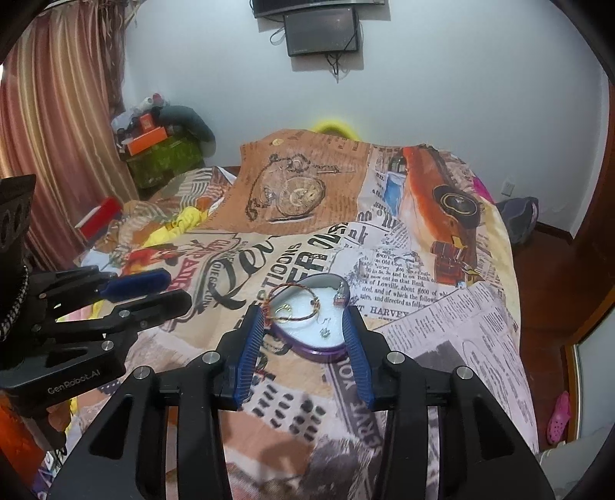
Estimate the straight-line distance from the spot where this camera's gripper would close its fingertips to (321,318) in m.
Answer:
0.133

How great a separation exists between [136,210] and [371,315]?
1058mm

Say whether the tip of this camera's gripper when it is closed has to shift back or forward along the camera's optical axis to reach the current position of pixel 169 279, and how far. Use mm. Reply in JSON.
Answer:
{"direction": "forward", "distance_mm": 40}

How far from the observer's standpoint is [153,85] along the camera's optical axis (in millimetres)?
1314

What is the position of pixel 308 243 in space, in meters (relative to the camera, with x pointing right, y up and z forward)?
(0.013, 0.016, 0.368)

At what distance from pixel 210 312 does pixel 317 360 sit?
15.6cm

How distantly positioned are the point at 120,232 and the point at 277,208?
2.325 ft

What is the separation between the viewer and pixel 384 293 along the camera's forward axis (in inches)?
11.35

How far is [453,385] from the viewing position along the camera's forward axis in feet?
0.193

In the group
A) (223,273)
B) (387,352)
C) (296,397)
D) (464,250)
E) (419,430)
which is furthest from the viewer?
(464,250)

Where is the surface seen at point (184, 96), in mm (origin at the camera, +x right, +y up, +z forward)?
(-873, 1196, 1356)

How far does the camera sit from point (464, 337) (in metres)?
0.216

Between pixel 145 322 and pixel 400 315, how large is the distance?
0.852 ft

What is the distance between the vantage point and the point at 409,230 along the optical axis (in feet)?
1.501

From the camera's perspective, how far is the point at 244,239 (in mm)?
527

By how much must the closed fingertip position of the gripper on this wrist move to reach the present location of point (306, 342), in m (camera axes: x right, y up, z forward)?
(0.005, -0.053, 0.101)

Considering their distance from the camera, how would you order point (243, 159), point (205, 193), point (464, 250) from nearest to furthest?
point (464, 250) < point (243, 159) < point (205, 193)

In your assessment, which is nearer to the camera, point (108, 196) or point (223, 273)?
point (223, 273)

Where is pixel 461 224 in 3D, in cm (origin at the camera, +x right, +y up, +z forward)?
(40.9, 7.4, 49.5)

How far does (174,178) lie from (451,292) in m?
1.313

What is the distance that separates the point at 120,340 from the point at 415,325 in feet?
0.914

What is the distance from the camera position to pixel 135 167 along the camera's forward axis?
135.4 cm

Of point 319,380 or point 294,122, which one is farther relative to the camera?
point 294,122

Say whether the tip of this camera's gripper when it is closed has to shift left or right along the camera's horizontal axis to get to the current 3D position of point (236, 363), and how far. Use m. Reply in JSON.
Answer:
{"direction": "left", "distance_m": 0.024}

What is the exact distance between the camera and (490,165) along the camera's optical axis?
1048mm

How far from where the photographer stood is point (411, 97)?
3.285 feet

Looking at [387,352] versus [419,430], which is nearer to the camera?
[419,430]
